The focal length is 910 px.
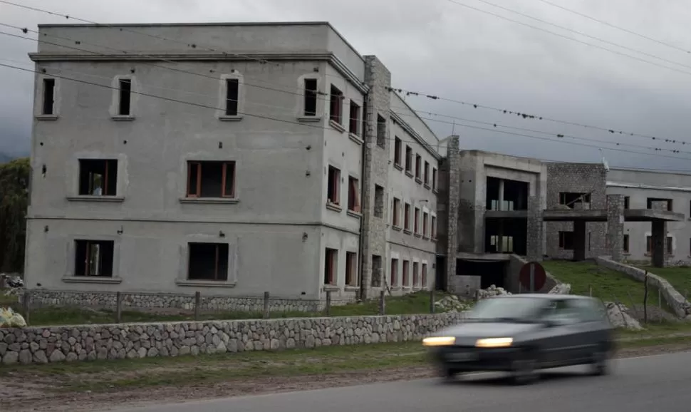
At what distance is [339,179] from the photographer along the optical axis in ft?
119

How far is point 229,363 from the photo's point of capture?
19.4 meters

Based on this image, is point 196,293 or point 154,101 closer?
point 196,293

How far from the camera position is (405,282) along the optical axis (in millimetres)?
48344

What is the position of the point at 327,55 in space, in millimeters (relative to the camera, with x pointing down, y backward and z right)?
(-5595, -33688, -675)

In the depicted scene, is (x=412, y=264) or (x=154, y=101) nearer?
(x=154, y=101)

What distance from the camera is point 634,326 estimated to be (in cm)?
3497

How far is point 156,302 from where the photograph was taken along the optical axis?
113 ft

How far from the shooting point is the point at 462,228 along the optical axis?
212 ft

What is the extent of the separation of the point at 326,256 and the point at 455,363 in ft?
66.5

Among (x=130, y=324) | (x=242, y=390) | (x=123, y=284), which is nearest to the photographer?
(x=242, y=390)

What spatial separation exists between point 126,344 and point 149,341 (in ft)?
2.11

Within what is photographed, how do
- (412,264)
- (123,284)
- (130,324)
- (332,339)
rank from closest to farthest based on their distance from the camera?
(130,324) < (332,339) < (123,284) < (412,264)

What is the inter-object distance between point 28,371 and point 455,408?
8168mm

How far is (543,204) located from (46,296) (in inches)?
1636

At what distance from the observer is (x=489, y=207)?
7062 cm

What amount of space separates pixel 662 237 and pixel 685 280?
8.79 meters

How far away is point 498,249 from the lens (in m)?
69.8

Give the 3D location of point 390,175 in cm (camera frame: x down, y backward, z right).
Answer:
(-148, -4425, 221)

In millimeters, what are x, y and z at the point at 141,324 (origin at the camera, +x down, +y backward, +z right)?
(2468, -18875, -4246)

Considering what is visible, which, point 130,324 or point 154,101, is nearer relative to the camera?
point 130,324

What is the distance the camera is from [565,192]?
70.9 metres

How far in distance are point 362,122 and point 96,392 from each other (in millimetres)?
26094
